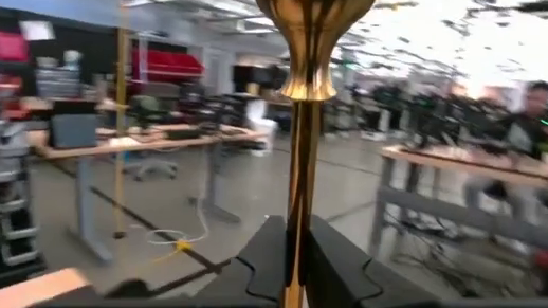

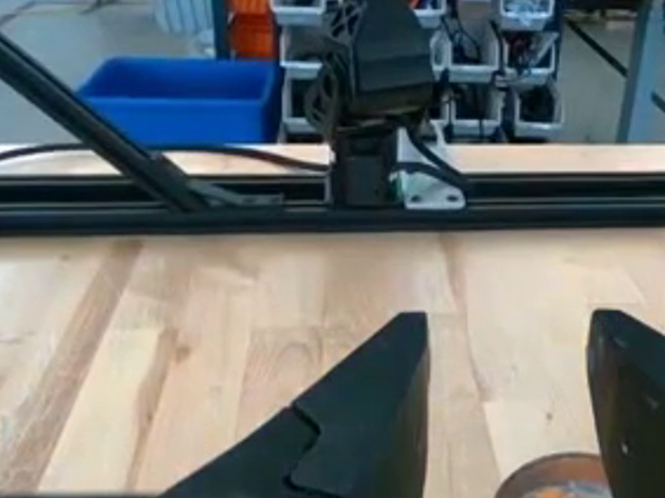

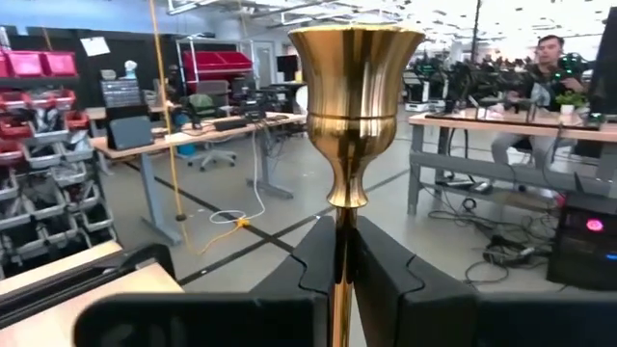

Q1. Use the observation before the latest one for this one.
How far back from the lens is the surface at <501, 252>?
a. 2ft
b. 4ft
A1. a.

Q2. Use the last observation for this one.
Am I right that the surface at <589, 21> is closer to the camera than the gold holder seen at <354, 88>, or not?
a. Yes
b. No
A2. b.

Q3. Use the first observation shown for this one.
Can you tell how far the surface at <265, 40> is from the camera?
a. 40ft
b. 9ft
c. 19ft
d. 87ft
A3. c.

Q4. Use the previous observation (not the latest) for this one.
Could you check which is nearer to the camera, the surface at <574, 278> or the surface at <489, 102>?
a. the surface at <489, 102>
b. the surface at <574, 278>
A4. b.

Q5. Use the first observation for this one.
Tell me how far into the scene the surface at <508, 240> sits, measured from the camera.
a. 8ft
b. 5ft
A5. a.

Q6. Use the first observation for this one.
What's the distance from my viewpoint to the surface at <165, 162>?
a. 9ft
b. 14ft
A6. b.

